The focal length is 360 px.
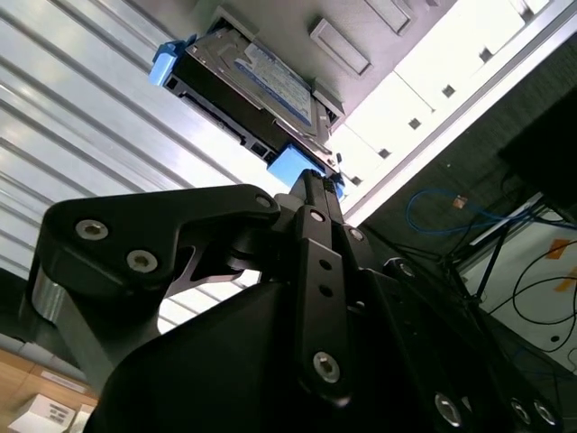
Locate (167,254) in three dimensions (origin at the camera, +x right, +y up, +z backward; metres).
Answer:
(-0.027, -0.009, -0.079)

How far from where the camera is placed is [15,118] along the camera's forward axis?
34.8 centimetres

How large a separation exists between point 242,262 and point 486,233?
1.16 m

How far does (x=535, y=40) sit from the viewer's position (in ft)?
0.98

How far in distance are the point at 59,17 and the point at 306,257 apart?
0.34 meters

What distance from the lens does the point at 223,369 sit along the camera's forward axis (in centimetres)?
6.3

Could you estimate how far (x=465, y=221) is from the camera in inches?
52.75

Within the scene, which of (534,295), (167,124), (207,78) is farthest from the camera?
(534,295)

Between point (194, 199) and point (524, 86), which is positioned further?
point (524, 86)

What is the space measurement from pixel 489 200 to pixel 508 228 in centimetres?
12.7

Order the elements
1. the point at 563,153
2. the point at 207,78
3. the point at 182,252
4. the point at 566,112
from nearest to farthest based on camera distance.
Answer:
the point at 182,252 → the point at 207,78 → the point at 563,153 → the point at 566,112

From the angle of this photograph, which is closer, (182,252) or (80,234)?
(80,234)

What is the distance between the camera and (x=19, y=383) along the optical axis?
722 mm

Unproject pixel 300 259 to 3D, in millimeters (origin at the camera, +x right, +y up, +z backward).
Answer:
(3, -12, -94)

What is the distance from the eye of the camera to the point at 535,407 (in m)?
0.08

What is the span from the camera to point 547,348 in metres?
1.55

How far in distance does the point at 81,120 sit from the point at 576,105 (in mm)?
1343

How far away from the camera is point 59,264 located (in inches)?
2.79

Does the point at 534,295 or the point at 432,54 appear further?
the point at 534,295

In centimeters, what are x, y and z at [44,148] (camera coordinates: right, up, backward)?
(-25.0, 6.8, -36.3)

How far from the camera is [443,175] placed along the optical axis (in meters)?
1.25

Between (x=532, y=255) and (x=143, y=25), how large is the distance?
1.44 meters

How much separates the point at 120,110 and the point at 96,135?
0.130 ft
